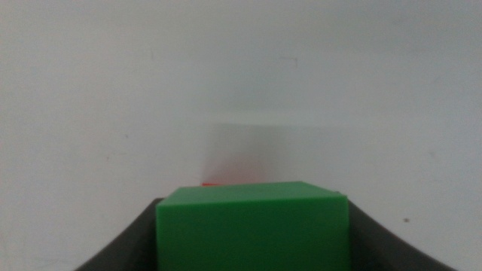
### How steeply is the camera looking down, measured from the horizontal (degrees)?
78 deg

